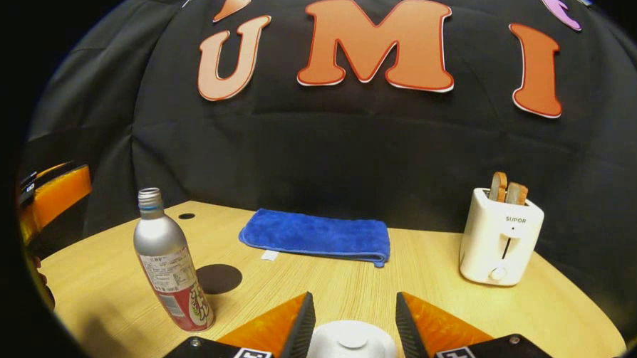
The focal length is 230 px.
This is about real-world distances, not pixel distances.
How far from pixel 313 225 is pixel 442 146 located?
375mm

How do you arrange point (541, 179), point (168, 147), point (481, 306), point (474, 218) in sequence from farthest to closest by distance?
1. point (168, 147)
2. point (541, 179)
3. point (474, 218)
4. point (481, 306)

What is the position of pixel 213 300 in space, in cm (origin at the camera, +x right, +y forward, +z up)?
(-16.8, 26.9, -19.9)

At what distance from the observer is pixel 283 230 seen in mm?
513

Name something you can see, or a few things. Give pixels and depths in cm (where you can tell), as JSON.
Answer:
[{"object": "coaster", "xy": [219, 278], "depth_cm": 33.1}, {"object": "teacup lid", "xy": [351, 352], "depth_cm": 12.5}, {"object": "water bottle", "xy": [169, 262]}, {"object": "table", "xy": [436, 271], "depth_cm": 34.7}]

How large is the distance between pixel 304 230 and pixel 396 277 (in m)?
0.252

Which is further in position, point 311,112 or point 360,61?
point 311,112

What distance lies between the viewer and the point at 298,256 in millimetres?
429

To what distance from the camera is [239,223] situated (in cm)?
59.5

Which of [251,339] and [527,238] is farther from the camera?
[527,238]

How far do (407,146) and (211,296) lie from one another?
1.694 feet

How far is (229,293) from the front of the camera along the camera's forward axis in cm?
29.2

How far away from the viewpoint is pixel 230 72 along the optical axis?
0.584 m

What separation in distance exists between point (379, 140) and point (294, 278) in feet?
1.244

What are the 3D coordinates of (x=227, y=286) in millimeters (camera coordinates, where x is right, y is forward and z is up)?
(-156, 312, -192)

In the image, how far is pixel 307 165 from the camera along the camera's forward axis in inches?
22.92

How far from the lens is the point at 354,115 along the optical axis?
1.662 feet

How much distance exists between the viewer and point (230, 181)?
0.688 m
